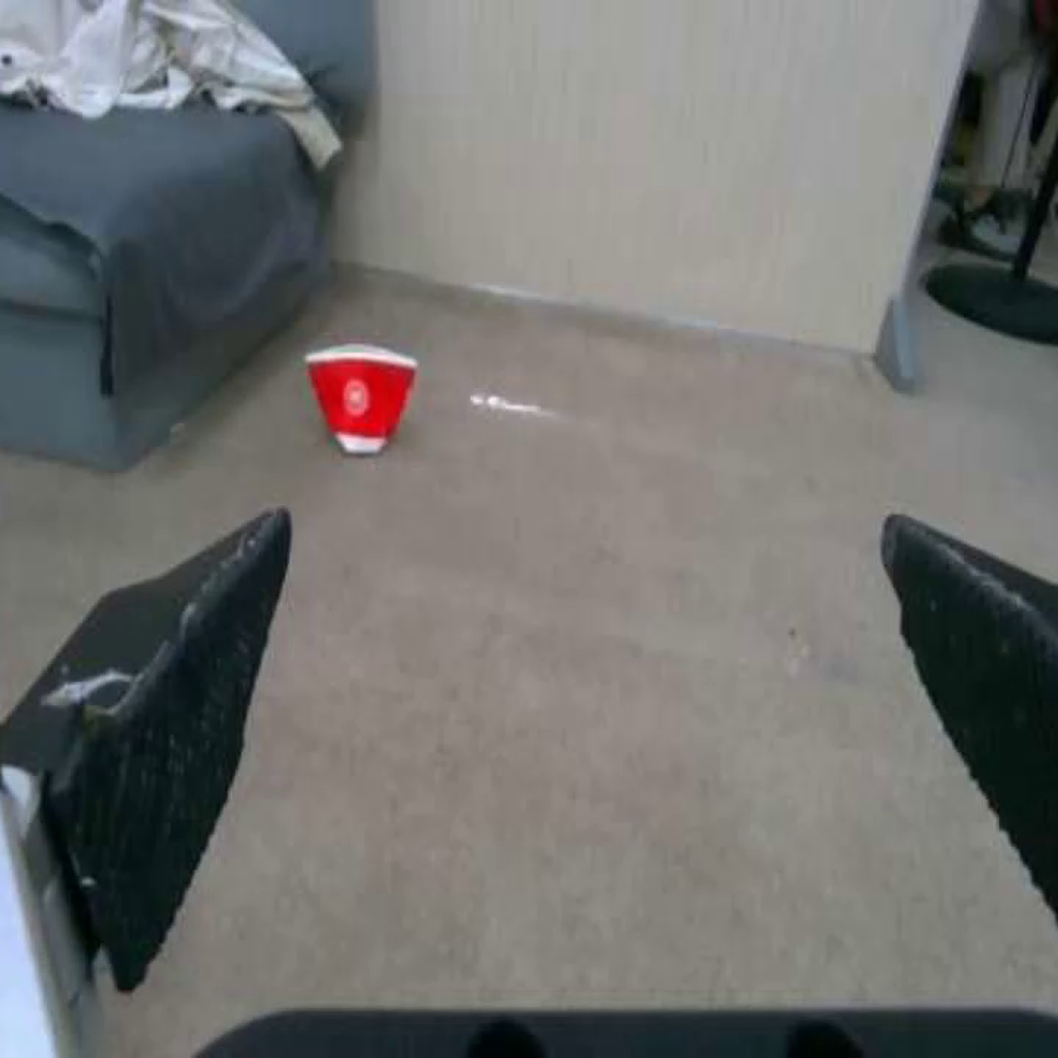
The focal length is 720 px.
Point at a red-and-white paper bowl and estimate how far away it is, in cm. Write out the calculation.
Location: (360, 384)
Edge pixels: (322, 408), (411, 386)
Size in pixels = √((411 − 322)² + (408 − 386)²) = 92 px
True size ≈ 12.8 cm
Distance from the camera = focal length × true size ÷ size in pixels = 720 × 12.8 ÷ 92 = 100.2 cm
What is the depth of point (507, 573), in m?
0.870
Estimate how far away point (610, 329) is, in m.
1.441
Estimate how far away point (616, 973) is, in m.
0.537
